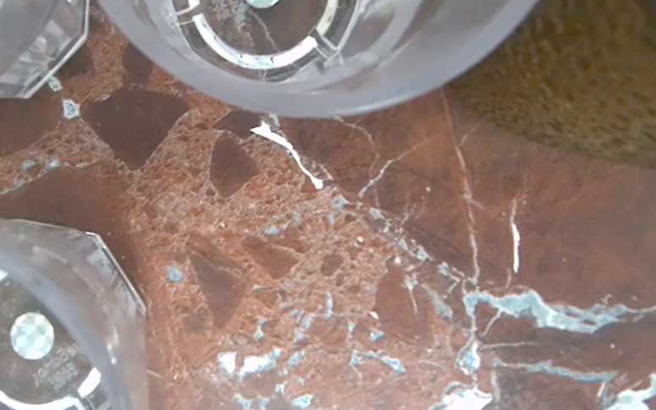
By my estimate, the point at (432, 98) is nineteen centimetres from the camera.
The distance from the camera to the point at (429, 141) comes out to nineteen centimetres.
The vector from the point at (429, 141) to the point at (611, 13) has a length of nine centimetres.
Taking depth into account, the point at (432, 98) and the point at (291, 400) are ten centimetres apart.
